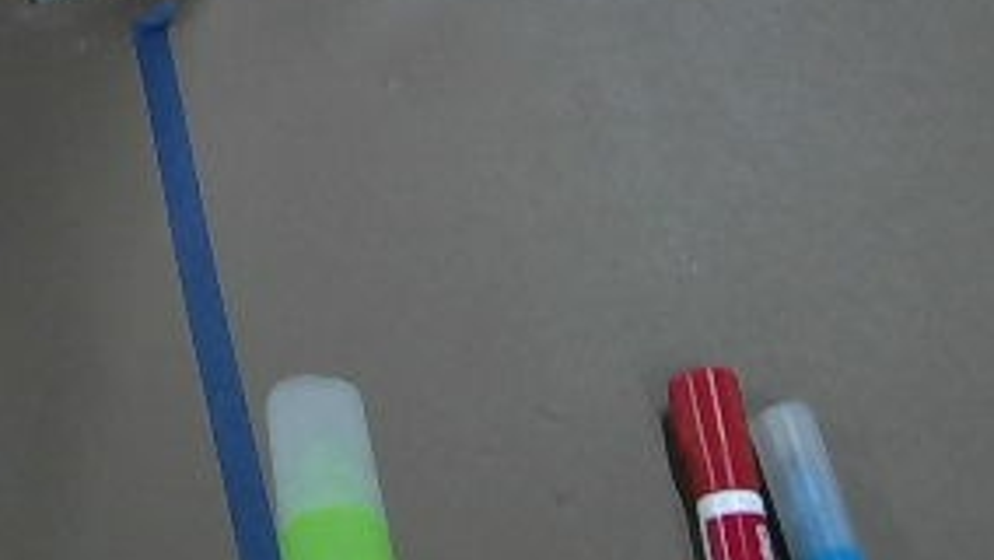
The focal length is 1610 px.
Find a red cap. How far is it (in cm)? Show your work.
Position in the image: (701, 397)
Endpoints: (699, 368), (724, 488)
Apparent span = sqrt((724 - 699)^2 + (488 - 368)^2) = 123 px
True span ≈ 2.9 cm
Distance from the camera = focal length * true span / apparent span = 1610 * 2.9 / 123 = 38.0 cm
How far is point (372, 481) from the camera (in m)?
0.248
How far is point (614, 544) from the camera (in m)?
0.382
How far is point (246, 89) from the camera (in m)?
0.463
